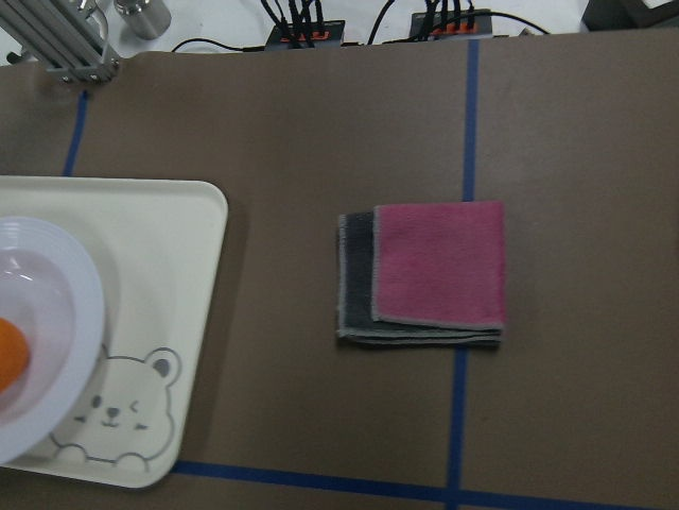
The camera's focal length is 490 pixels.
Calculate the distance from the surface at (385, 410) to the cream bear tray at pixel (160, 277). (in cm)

22.4

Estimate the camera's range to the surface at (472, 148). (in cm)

44.0

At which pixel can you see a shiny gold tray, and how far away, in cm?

Not in this picture

